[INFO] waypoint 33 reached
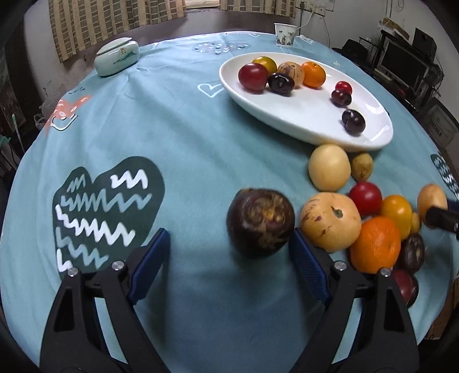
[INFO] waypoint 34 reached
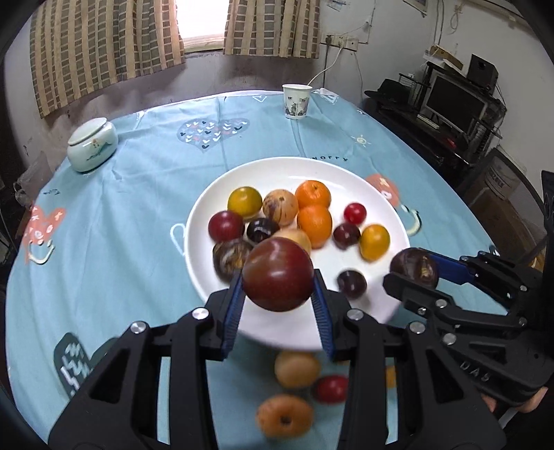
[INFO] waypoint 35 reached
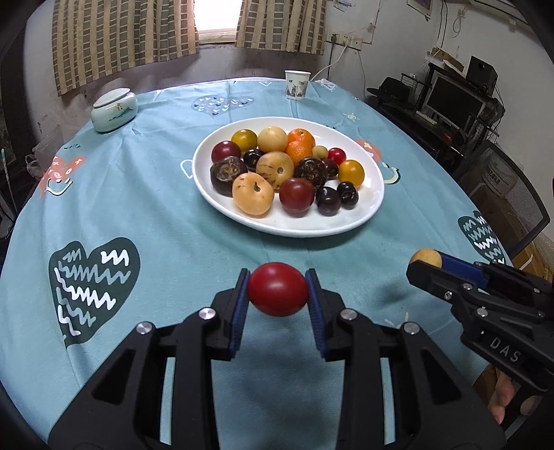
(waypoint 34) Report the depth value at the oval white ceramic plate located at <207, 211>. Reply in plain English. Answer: Maybe 0.239 m.
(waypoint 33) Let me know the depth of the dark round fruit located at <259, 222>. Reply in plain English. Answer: That's 0.099 m.
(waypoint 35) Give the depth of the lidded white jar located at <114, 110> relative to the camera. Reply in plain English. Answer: 0.343 m or so.
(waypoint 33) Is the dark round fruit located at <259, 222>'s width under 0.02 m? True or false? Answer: false
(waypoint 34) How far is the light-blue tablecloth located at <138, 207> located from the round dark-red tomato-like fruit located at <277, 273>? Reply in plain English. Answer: My estimate is 0.270 m.
